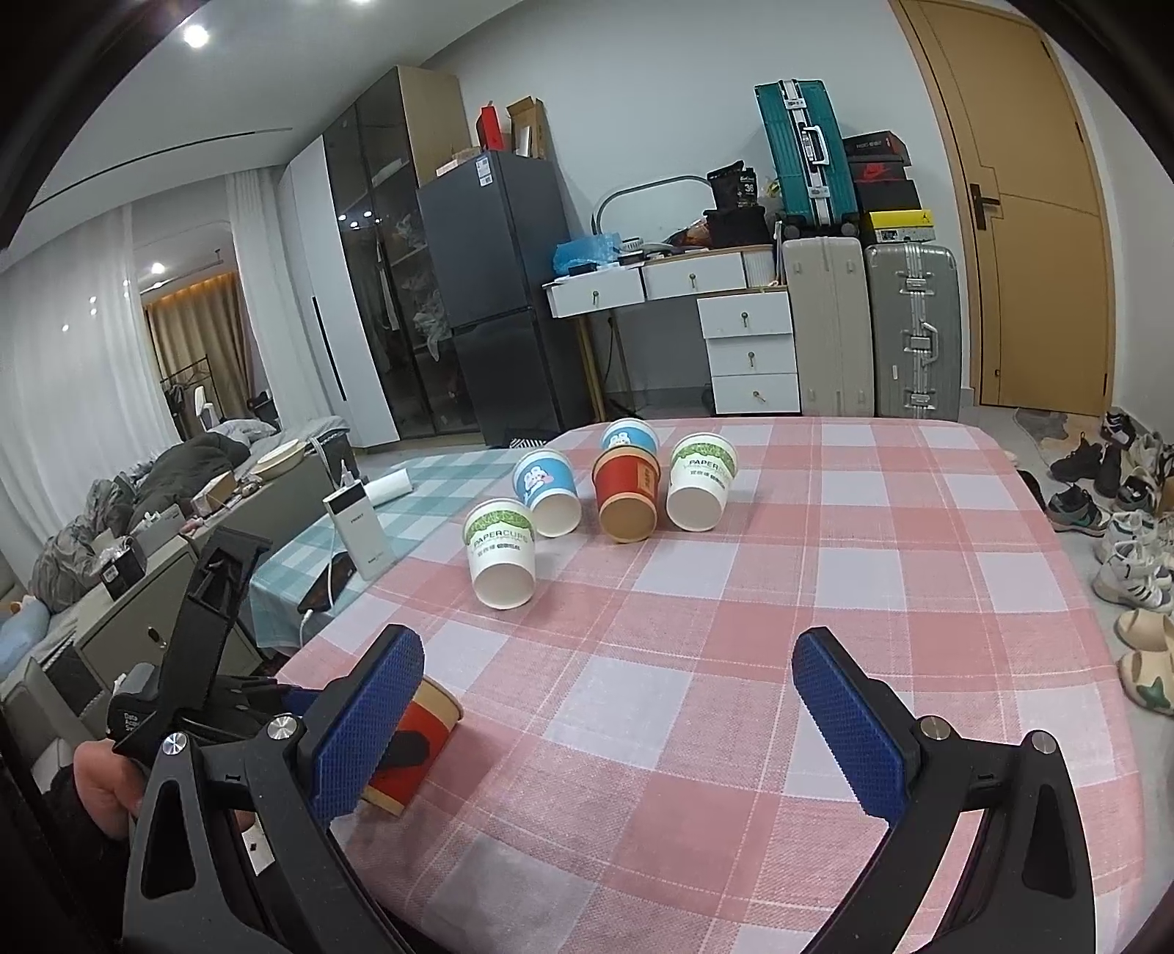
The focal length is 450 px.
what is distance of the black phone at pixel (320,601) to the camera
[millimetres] 620
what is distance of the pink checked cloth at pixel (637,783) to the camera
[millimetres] 218
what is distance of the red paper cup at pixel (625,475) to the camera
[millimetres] 442
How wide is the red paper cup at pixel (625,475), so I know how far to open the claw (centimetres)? 6.1
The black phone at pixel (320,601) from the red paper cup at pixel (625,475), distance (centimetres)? 55.2
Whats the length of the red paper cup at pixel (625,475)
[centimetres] 10.2
